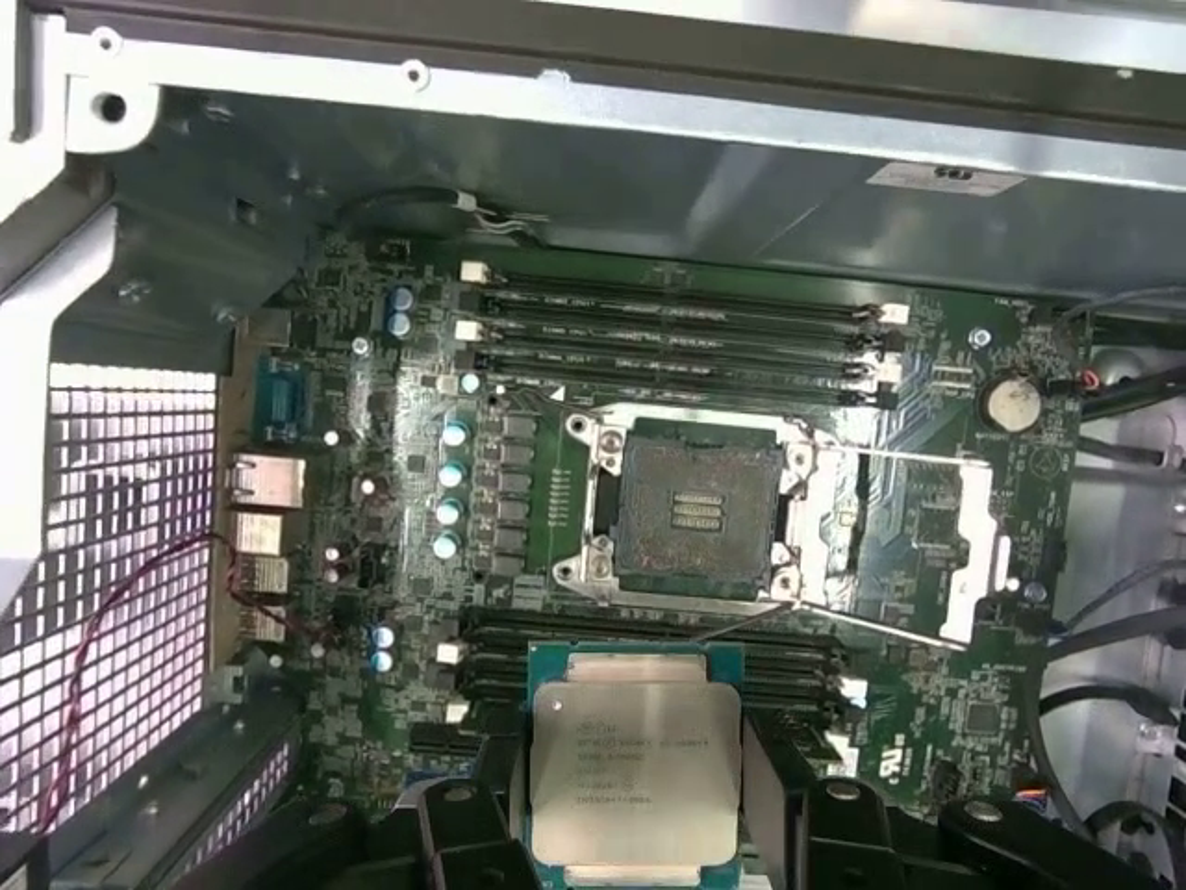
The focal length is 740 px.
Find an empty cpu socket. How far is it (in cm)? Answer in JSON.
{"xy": [699, 510], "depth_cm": 27.6}
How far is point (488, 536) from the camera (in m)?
0.28
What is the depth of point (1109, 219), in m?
0.18
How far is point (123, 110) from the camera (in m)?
0.12
